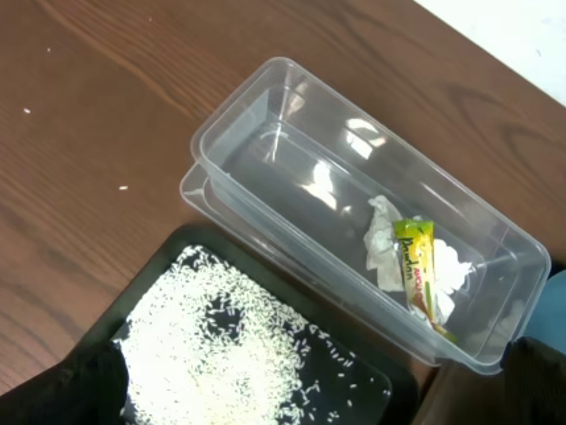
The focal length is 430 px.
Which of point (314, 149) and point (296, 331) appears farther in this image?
point (314, 149)

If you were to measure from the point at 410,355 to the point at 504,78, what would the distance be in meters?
0.407

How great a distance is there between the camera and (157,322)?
40.4 cm

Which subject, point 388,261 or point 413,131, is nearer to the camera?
point 388,261

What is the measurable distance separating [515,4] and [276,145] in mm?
355

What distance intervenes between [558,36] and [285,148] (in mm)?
376

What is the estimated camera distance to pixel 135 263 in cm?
42.2

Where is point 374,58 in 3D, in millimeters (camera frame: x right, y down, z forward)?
(120, -201, 552)

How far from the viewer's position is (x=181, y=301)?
413mm

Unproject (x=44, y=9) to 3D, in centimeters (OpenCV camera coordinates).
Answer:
(-27.1, -23.1, 50.3)

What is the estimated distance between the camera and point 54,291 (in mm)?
404

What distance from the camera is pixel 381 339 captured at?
425 millimetres

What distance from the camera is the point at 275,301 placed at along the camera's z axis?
425 millimetres

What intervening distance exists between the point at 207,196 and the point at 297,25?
0.866 ft

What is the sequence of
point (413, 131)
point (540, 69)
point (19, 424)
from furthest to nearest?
point (540, 69), point (413, 131), point (19, 424)

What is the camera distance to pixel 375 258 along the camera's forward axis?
0.428m

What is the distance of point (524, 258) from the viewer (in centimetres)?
38.7

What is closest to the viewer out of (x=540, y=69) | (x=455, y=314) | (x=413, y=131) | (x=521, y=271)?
(x=521, y=271)

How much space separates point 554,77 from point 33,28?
65.1 centimetres

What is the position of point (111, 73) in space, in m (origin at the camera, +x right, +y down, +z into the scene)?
(-0.190, -0.155, 0.489)

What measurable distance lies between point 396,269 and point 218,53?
328 millimetres

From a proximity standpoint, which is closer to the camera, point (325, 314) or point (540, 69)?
point (325, 314)

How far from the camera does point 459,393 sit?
0.420m
